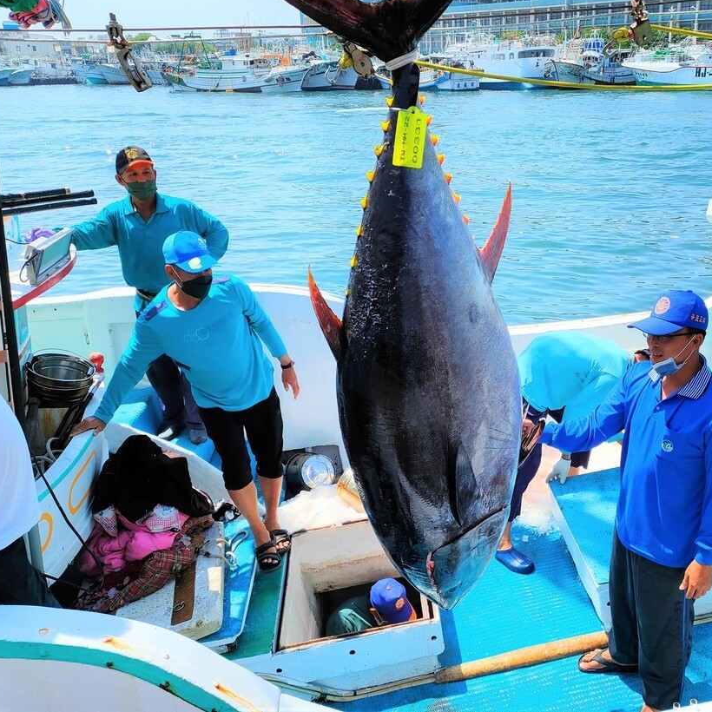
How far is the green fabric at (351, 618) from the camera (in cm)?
308.8
